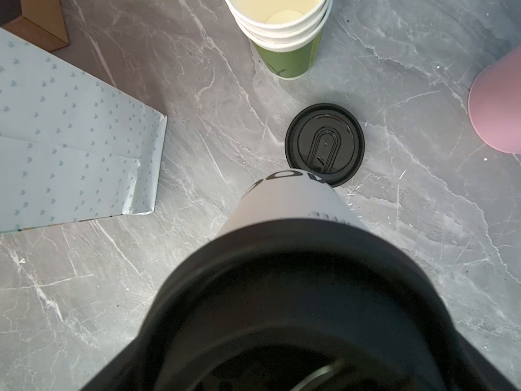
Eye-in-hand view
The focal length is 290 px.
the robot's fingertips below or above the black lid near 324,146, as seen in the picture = below
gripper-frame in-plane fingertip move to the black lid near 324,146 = 2.4 centimeters right, 2.7 centimeters down
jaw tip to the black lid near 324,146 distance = 23.2 centimeters
